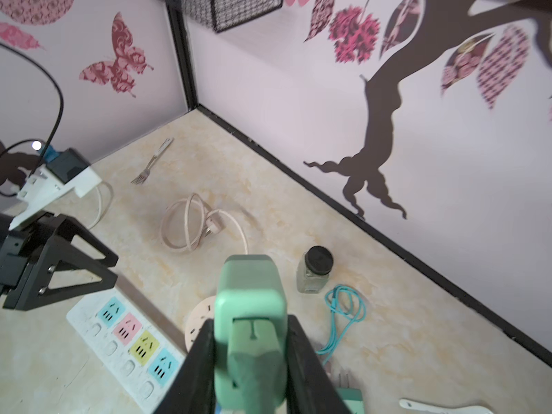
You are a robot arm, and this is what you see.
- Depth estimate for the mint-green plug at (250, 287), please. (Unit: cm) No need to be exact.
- about 8 centimeters
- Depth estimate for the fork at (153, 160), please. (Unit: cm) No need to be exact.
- about 59 centimeters
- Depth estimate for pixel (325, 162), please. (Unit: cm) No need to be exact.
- about 58 centimeters
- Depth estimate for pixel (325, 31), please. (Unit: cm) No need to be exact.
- about 41 centimeters
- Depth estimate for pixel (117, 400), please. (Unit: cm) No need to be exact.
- about 33 centimeters
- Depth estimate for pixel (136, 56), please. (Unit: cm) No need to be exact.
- about 57 centimeters
